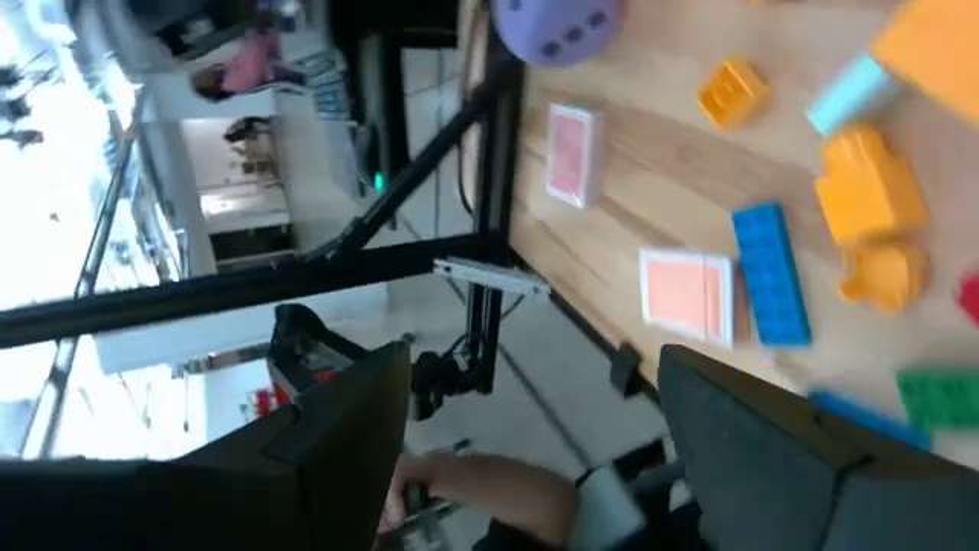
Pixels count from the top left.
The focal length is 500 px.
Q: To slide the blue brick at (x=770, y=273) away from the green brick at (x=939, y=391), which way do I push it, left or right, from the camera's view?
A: Left.
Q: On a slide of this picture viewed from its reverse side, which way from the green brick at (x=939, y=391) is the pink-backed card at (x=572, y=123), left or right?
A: Right.
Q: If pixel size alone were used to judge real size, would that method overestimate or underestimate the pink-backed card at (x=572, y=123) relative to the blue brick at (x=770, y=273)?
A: Underestimate.
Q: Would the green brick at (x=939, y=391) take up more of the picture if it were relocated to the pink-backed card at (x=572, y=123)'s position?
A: No.
